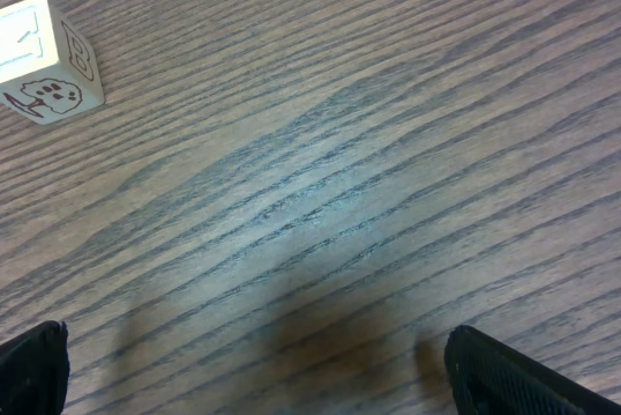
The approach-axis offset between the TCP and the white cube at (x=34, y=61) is 2.4in.
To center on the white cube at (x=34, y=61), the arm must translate left.
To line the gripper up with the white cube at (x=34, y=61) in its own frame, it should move 3.1in to the left and 2.5in up.
